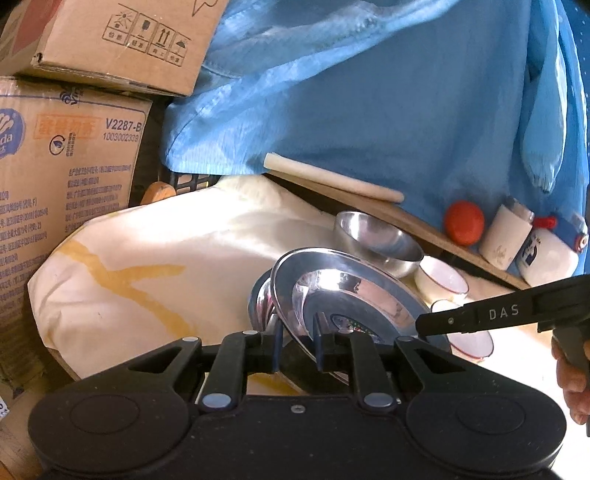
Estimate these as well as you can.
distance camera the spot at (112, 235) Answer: 20.5cm
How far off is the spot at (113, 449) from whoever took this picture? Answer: 3.6cm
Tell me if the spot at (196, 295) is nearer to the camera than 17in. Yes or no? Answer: yes
